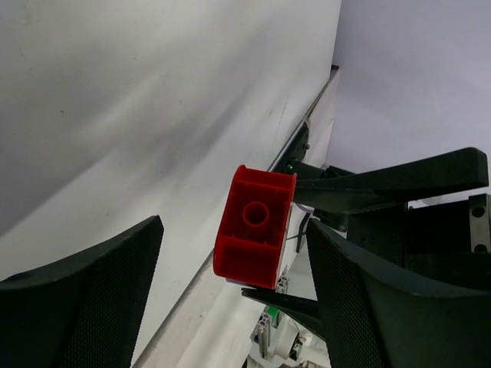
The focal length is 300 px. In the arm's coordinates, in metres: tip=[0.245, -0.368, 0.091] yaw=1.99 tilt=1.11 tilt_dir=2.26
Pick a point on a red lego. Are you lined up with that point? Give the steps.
Red lego: pixel (253, 229)
Going straight down, the gripper lands at: (230, 220)
Offset right in the picture ~ 0.001 m
Offset up in the picture ~ -0.001 m
Picture right, in the arm's axes = (cos(yaw), sin(yaw)) = (cos(1.99), sin(1.99)) = (-0.407, 0.913)
Picture up, in the arm's axes = (-sin(yaw), cos(yaw)) = (-0.913, -0.407)
Move = offset right * picture right + offset up * picture up = 0.001 * (-0.407, 0.913) + (-0.001) * (-0.913, -0.407) = (0.001, 0.001) m
New position = tip + move = (0.245, -0.368) + (0.001, 0.001) = (0.246, -0.367) m
Length of the move = sqrt(0.001**2 + 0.001**2) = 0.001 m
Lined up (within 0.02 m)? 0.001 < 0.02, so yes
